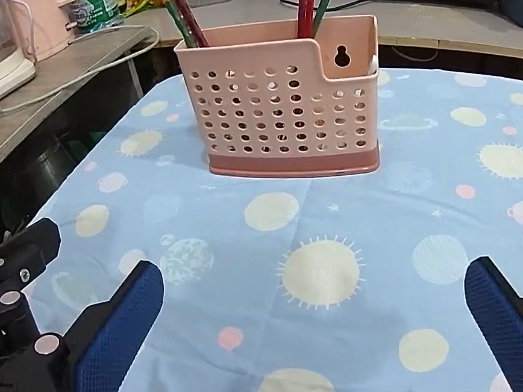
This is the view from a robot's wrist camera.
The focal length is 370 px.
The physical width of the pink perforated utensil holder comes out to 17.9 cm.
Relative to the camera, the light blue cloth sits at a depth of 22.0 cm.
